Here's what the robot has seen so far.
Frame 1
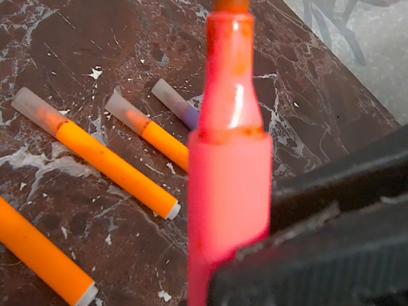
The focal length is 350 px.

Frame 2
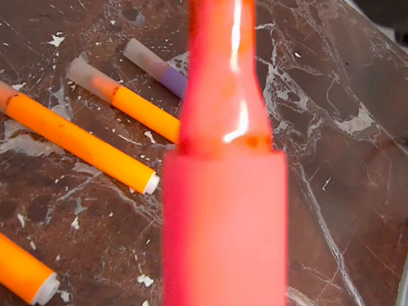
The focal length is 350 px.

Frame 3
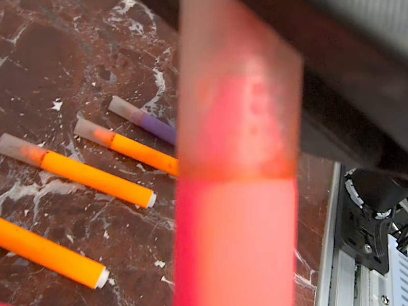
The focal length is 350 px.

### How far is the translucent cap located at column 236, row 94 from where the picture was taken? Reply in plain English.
0.046 m.

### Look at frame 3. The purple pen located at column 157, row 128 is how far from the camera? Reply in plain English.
The purple pen located at column 157, row 128 sits about 0.374 m away.

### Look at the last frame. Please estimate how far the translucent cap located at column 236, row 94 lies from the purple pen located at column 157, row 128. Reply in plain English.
It comes to 0.333 m.

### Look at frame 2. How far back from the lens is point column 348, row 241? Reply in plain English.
0.270 m from the camera.

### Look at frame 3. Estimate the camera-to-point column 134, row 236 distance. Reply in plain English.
I'd estimate 0.305 m.

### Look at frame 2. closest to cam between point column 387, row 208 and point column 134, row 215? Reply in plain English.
Point column 134, row 215, it seems.

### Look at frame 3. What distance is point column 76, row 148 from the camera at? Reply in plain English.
It's 0.331 m away.

